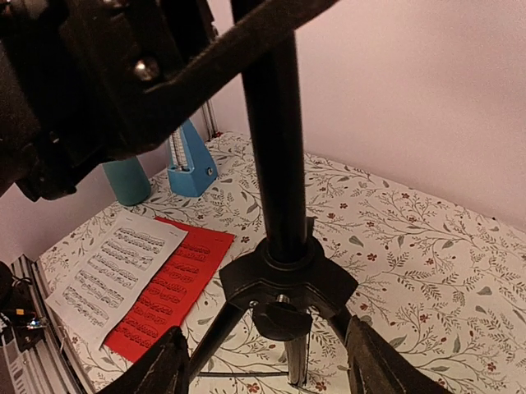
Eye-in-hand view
hand move to the black shaft near (x=271, y=82): 0.1 cm to the right, 8.4 cm up and 2.4 cm forward
gripper approach offset of the leg near (x=228, y=316): 4.1 cm
the leg near (x=228, y=316) lateral offset relative to the gripper: 2.1 cm to the left
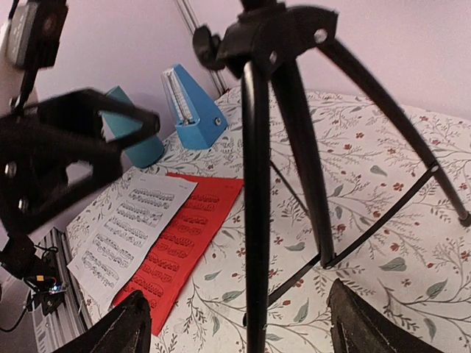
hand move to the leg near (x=255, y=110): 0.7 cm to the right, 6.7 cm up and 4.7 cm forward
gripper approach offset of the sheet near (x=115, y=250): 27.1 cm
the sheet near (x=115, y=250) lateral offset relative to the gripper: 23.7 cm to the left
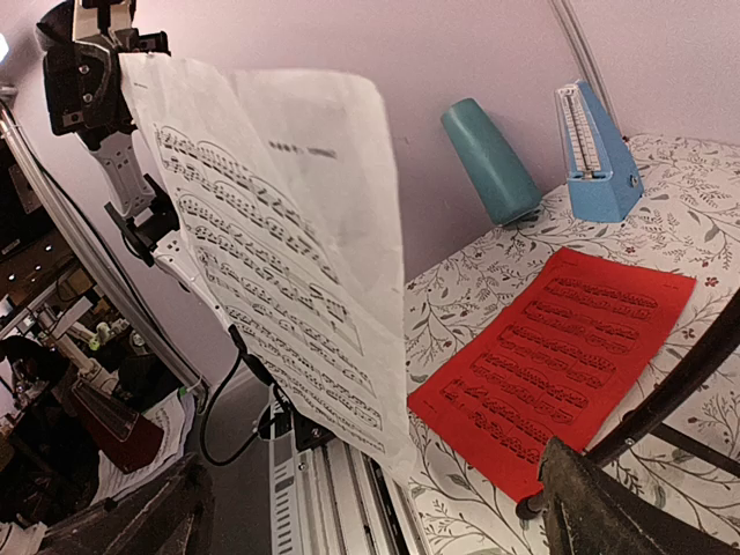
gripper approach offset of the sheet near (x=559, y=359): 23.2 cm
the sheet near (x=559, y=359) lateral offset relative to the gripper: 19.1 cm to the right
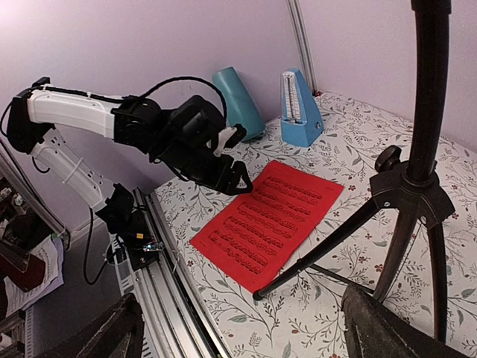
gripper approach offset of the leg near (x=436, y=234): 4.7 cm
the leg near (x=436, y=234) lateral offset relative to the gripper: 13.9 cm to the right
